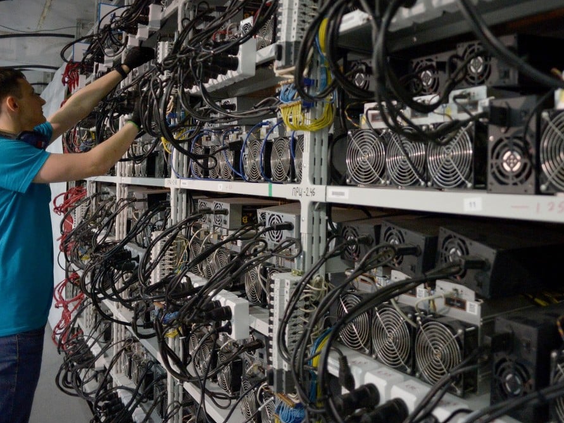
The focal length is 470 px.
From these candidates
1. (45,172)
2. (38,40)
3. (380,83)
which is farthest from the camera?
(38,40)

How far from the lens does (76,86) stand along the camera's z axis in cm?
346

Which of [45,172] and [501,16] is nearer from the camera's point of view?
[501,16]

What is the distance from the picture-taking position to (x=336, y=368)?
106cm

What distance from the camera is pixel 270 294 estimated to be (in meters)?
1.35

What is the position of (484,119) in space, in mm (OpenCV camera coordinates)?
(349, -159, 776)

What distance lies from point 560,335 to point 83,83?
11.1 feet

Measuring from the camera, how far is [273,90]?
77.0 inches

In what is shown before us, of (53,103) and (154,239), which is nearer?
(154,239)

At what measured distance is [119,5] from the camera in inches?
110

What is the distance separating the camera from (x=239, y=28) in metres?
1.45

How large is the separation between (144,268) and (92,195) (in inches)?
65.3

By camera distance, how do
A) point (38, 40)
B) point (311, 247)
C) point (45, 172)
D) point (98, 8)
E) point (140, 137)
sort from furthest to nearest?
point (38, 40), point (98, 8), point (140, 137), point (45, 172), point (311, 247)

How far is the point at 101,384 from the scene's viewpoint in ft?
8.57

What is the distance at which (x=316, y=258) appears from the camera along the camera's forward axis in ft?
3.91

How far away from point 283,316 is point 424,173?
461 mm

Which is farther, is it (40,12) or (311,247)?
(40,12)

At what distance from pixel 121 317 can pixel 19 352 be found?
81 cm

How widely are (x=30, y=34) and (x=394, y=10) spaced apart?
464 centimetres

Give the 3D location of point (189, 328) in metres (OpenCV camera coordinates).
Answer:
(-0.35, 0.44, 1.80)

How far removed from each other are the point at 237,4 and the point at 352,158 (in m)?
0.66

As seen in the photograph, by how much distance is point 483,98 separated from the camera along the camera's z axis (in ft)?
2.63

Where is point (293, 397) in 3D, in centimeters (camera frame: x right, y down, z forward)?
(3, 47, 119)
